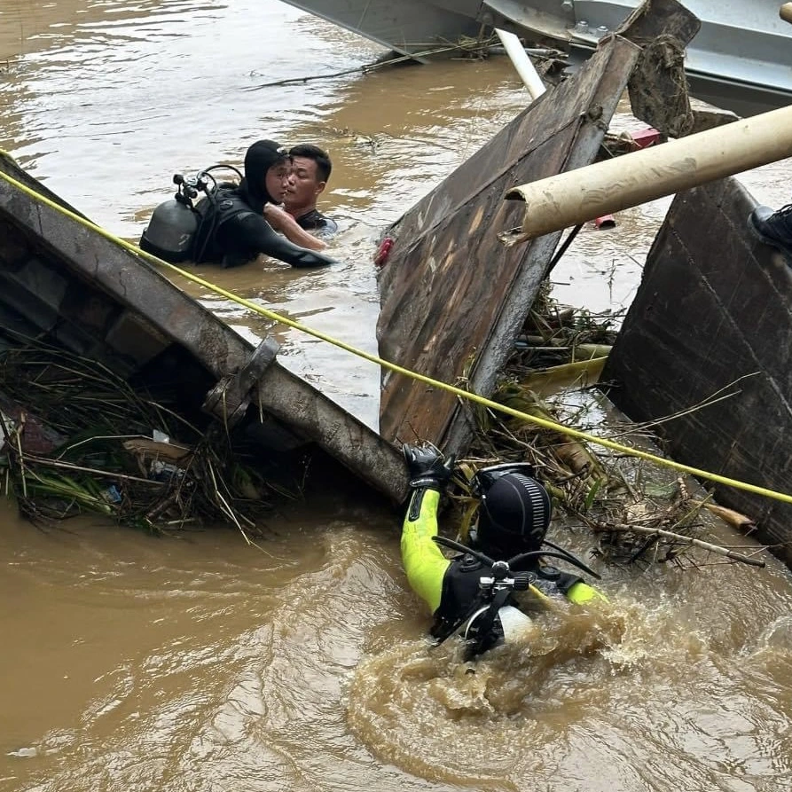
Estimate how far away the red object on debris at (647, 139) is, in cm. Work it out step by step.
Opposite edges: (634, 142), (662, 133)
True size ≈ 18.6 cm
Size in the image = √((662 − 634)² + (142 − 133)²) = 29 px
Focal length ≈ 1100 px
Depth = focal length × true size ÷ size in the image = 1100 × 18.6 ÷ 29 = 705.5 cm
